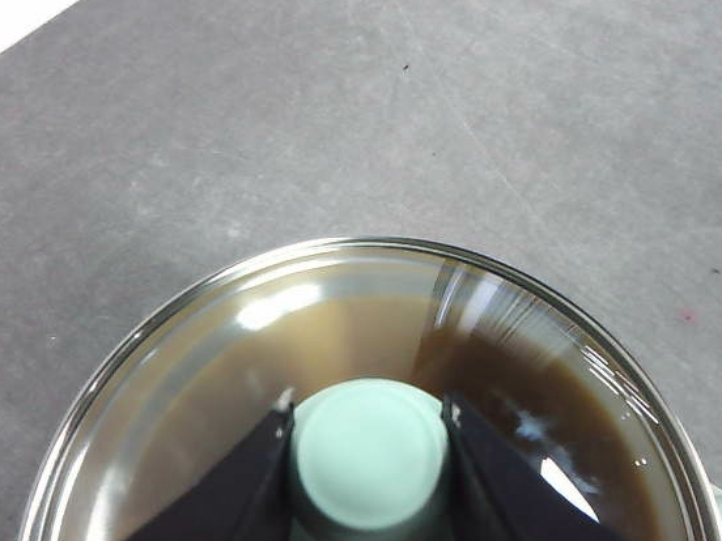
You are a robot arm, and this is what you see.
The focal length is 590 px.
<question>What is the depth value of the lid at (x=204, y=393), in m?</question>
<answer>About 0.160 m.</answer>
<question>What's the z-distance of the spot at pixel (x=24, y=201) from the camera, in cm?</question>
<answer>About 39.6 cm.</answer>
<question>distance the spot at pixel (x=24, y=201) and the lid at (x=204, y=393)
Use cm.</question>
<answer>About 30.7 cm.</answer>
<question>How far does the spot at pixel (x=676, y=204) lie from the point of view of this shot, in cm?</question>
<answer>About 36.3 cm.</answer>
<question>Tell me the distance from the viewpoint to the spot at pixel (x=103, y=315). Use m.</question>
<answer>About 0.344 m.</answer>
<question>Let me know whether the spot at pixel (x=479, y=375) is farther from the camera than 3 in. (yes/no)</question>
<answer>Yes.</answer>
